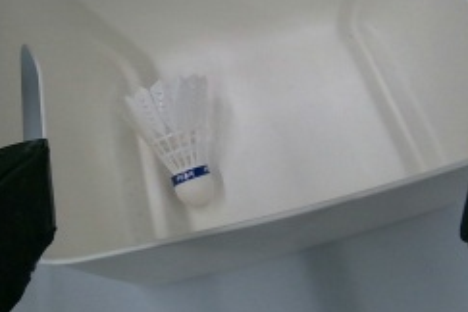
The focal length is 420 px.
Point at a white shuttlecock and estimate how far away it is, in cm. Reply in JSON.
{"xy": [180, 137], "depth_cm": 26.5}
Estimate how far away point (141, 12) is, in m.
0.294
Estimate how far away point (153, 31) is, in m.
0.312
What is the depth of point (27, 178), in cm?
6.9
